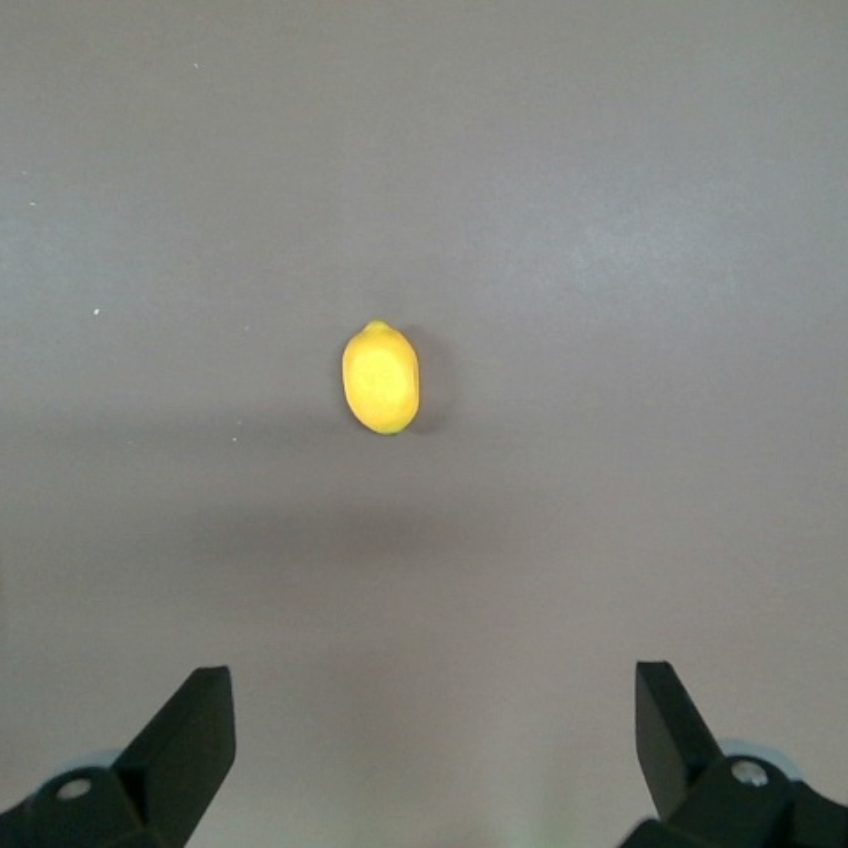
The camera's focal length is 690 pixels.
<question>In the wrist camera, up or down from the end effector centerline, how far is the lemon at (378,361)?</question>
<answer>6.7 centimeters up.</answer>
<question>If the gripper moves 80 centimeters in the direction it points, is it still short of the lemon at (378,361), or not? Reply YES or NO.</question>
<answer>NO.</answer>
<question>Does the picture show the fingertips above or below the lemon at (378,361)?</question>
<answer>Below.</answer>
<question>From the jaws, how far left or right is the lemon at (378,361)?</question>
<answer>6.3 centimeters left.</answer>
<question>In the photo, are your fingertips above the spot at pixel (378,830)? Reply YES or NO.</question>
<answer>YES.</answer>
